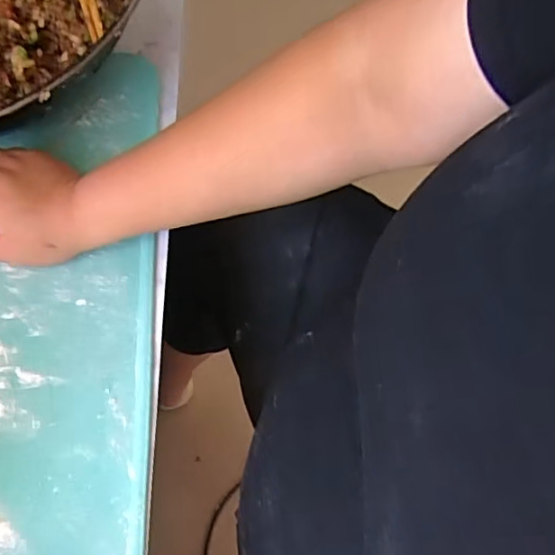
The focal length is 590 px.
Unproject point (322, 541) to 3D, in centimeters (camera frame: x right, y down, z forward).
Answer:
(2.0, 13.5, 29.1)

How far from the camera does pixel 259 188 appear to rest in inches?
15.32

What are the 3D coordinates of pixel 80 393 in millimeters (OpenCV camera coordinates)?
(-139, 81, 383)

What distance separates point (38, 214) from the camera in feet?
1.299

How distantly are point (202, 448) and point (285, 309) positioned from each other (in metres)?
0.496

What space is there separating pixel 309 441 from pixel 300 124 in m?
0.181

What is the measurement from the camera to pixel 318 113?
357 millimetres

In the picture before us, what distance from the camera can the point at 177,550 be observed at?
863 millimetres

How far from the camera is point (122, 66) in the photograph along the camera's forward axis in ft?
1.725

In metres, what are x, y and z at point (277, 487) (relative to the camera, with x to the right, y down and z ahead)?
(-0.003, 0.121, 0.328)

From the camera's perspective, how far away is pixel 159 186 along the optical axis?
38.7cm

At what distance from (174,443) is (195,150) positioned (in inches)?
25.83

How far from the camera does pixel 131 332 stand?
410mm

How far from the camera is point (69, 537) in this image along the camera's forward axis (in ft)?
1.100

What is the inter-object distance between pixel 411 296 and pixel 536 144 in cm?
6.2

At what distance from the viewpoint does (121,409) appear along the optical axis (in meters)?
0.380
